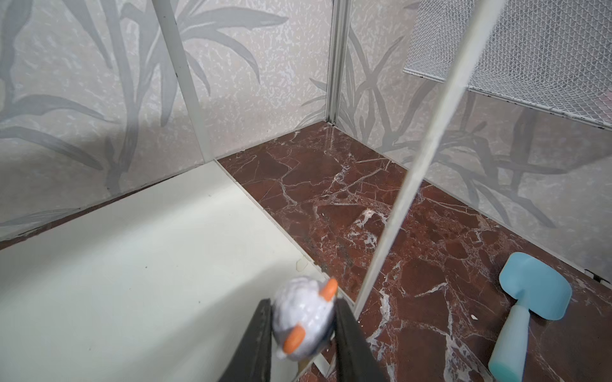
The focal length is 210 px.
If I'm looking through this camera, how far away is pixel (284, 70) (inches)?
Estimated at 22.1 inches.
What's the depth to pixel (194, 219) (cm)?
Somewhere near 17.9 centimetres.
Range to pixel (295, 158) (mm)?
Around 530 millimetres.
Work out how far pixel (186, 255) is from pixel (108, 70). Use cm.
Close to 39.8 centimetres.
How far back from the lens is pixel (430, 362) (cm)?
Maybe 24.9 centimetres.
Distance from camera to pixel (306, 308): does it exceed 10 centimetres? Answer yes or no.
no
